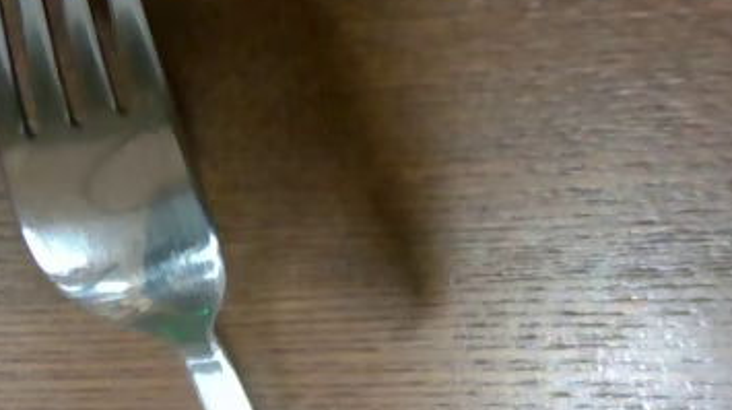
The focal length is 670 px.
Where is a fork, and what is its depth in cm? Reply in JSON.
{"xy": [118, 229], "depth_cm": 9.8}
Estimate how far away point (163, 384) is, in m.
0.124
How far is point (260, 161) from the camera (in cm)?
10.3
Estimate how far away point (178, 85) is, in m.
0.099
